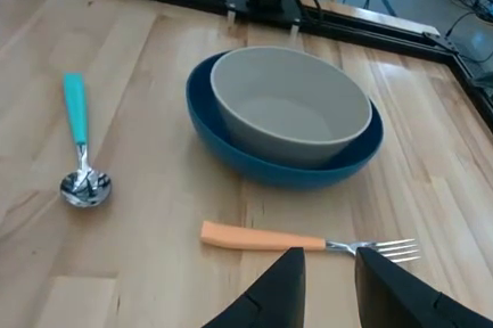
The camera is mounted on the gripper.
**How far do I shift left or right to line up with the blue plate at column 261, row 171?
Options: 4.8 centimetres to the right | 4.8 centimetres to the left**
4.8 centimetres to the left

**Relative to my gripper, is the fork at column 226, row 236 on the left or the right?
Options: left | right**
left

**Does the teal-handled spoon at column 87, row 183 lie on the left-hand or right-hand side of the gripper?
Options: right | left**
left

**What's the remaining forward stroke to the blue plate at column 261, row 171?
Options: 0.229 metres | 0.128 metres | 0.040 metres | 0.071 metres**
0.229 metres

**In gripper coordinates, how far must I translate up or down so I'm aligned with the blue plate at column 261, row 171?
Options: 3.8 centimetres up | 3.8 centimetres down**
3.8 centimetres down

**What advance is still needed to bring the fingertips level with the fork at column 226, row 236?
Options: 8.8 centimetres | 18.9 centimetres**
18.9 centimetres

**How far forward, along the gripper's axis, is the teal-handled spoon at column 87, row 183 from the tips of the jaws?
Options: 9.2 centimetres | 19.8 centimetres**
19.8 centimetres

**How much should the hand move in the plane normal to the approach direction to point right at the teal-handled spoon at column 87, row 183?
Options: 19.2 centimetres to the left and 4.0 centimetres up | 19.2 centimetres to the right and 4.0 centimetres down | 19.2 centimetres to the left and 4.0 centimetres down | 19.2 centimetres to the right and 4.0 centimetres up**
19.2 centimetres to the left and 4.0 centimetres down

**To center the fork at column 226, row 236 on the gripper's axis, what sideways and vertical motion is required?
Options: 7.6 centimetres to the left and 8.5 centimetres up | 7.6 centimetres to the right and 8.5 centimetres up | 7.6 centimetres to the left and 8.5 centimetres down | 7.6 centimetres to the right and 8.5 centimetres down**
7.6 centimetres to the left and 8.5 centimetres down

